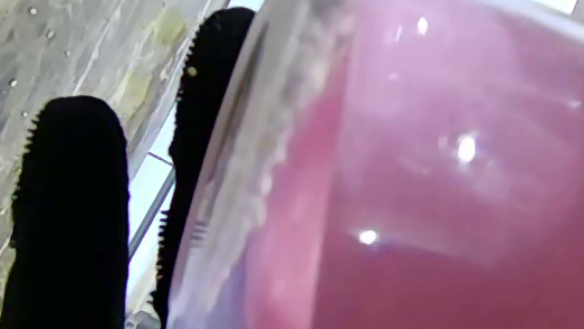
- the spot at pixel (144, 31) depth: 36.4 cm
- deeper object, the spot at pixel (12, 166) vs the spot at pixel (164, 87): the spot at pixel (164, 87)
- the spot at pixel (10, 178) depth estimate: 28.7 cm
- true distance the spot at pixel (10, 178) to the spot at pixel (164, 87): 20.5 cm
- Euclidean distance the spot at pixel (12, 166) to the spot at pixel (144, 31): 11.9 cm
